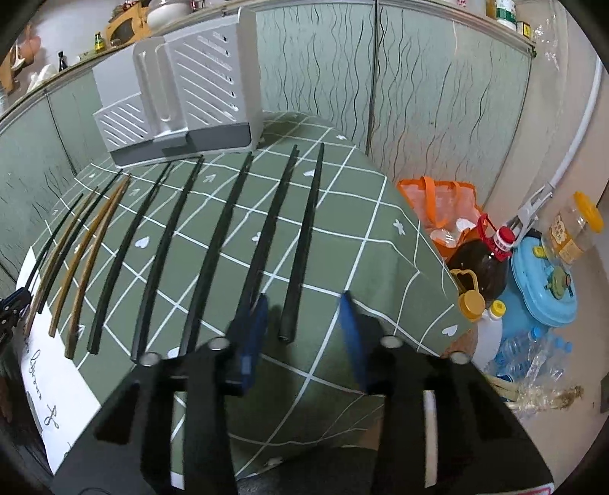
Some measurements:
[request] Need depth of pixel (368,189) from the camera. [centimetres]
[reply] around 21.0 cm
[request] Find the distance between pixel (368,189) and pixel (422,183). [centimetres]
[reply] around 39.0 cm
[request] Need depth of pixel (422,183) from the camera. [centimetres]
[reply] around 50.7 cm
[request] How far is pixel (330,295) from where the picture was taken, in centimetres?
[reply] around 13.8 cm
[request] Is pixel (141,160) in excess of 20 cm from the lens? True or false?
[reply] true
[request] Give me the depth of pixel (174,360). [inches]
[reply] around 2.7 in
